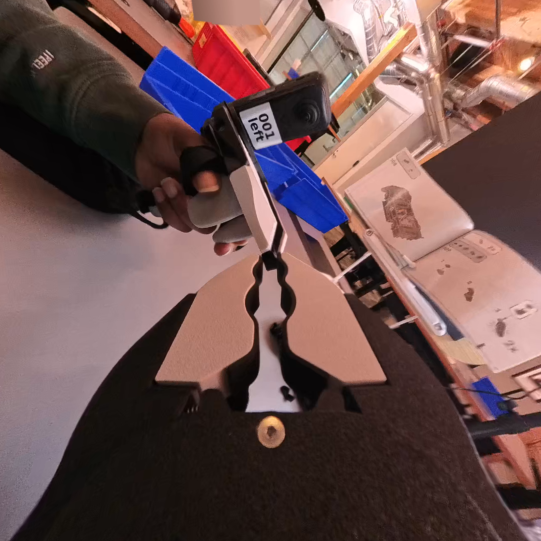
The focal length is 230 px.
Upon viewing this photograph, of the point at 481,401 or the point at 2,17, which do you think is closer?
the point at 2,17

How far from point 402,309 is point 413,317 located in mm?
1391

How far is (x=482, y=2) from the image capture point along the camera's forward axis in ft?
9.288

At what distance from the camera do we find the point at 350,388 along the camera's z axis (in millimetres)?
62

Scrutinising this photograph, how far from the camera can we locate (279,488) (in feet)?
0.137

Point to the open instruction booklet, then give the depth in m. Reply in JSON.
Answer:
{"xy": [412, 210], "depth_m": 0.400}

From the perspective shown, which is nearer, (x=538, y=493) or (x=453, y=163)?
(x=453, y=163)

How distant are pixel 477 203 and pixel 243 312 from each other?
1.547ft

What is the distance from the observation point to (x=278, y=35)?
488.1 centimetres

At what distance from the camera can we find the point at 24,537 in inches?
1.56

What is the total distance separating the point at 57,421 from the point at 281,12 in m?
7.143

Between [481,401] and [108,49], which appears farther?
[481,401]

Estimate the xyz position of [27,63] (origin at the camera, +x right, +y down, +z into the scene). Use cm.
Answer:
(-18.8, -16.0, 17.8)

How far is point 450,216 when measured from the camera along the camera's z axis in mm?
376

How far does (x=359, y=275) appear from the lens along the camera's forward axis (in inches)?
77.32

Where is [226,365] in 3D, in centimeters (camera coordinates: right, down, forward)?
(-1.3, 2.8, 6.7)

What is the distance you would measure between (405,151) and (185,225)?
414 millimetres

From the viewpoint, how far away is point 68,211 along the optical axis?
20.9cm
